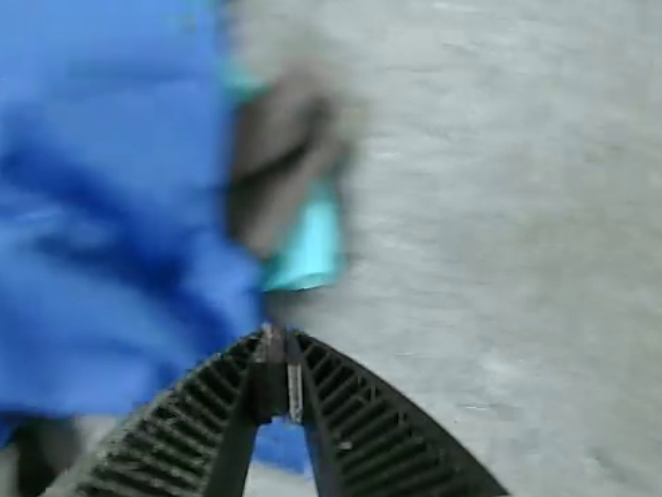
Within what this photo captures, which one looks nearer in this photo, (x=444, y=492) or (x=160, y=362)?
(x=444, y=492)

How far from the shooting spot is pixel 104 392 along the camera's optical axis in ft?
0.84

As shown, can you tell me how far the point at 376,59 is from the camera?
27.6 cm

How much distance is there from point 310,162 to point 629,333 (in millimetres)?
156

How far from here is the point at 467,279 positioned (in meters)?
0.27

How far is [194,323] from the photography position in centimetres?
26.1

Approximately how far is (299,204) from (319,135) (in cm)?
3.1

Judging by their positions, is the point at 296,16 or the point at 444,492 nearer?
the point at 444,492

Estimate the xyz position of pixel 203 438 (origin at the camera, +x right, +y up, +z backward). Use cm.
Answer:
(-2.0, -2.9, -9.4)

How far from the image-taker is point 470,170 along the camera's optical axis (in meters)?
0.27

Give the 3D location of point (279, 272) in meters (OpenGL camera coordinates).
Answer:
(-0.022, -0.010, -0.262)

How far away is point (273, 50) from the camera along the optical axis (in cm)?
28.2

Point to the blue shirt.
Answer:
[58,197]

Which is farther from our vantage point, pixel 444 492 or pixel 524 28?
pixel 524 28

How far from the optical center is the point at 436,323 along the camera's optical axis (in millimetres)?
271

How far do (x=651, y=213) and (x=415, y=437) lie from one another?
22.0cm

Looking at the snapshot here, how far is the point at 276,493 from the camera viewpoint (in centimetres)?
26.4

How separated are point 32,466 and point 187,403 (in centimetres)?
21.6
